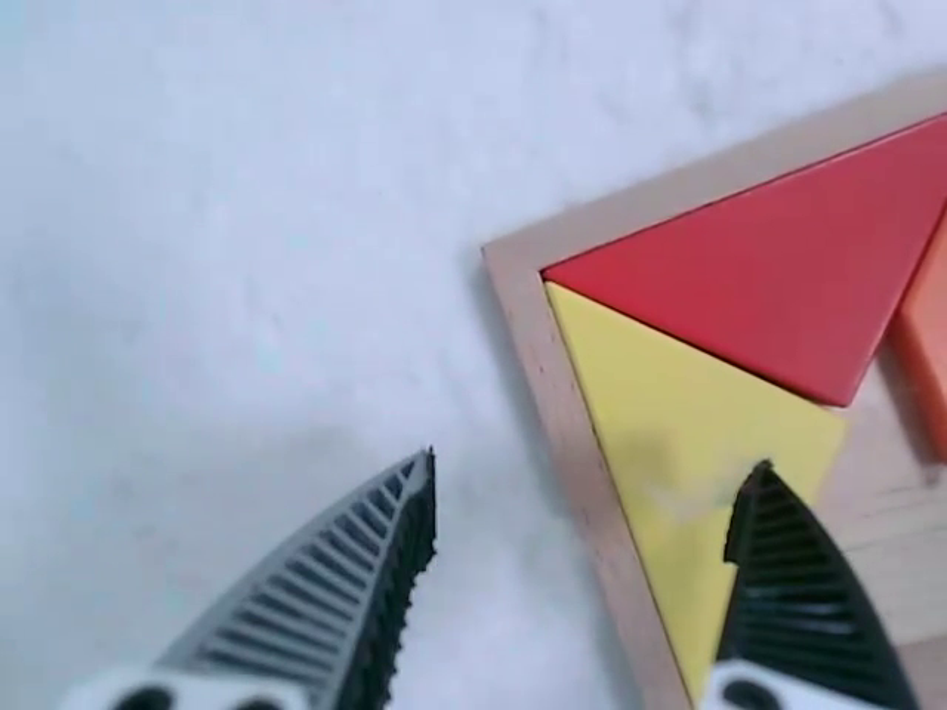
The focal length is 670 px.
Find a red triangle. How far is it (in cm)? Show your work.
Location: (770, 283)
Opposite edges: (744, 192), (828, 404)
Size in the image = √((828 - 744)² + (404 - 192)²) = 228 px
Physical size ≈ 4.6 cm
Depth = focal length × physical size / size in the image = 670 × 4.6 / 228 = 13.5 cm
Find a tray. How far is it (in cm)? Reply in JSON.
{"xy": [521, 317], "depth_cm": 14.2}
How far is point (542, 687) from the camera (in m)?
0.149
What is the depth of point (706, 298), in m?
0.137
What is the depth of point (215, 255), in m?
0.159
